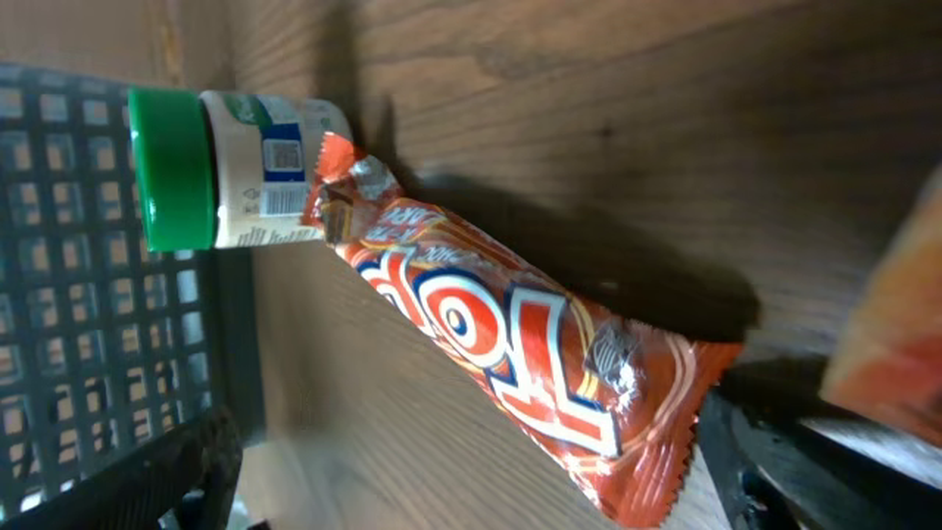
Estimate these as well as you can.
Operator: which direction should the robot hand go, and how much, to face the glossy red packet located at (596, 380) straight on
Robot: Right 2.5 cm, up 1.3 cm
